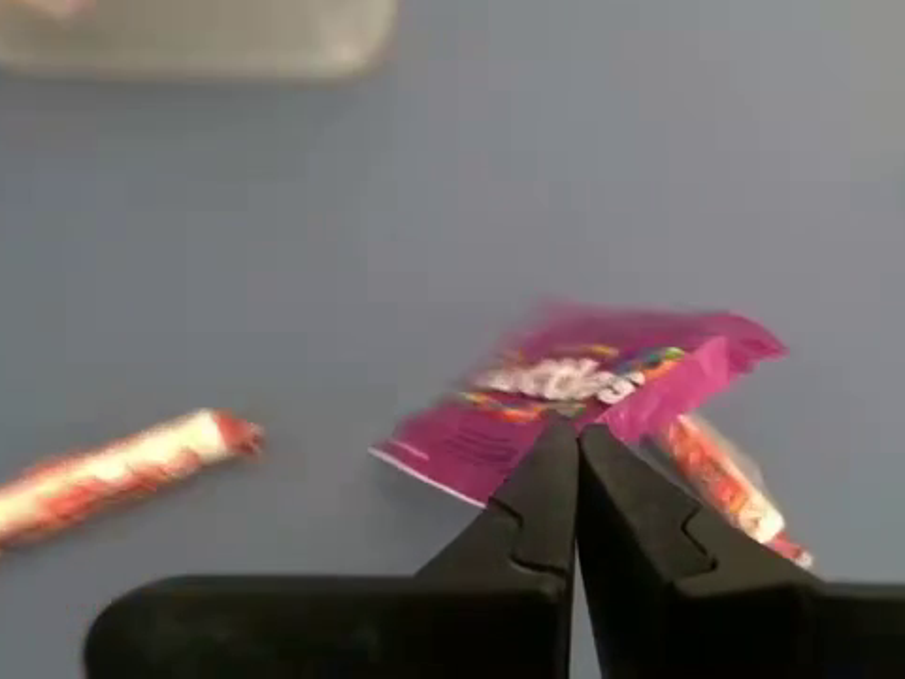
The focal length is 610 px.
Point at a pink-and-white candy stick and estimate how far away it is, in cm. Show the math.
Position in the image: (72, 487)
Opposite edges: (70, 457), (92, 513)
Apparent span = √((92 - 70)² + (513 - 457)²) = 60 px
Real span ≈ 1.4 cm
Depth = focal length × real span / apparent span = 610 × 1.4 / 60 = 14.2 cm
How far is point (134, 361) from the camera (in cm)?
15.8
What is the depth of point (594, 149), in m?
0.219
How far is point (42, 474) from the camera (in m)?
0.139
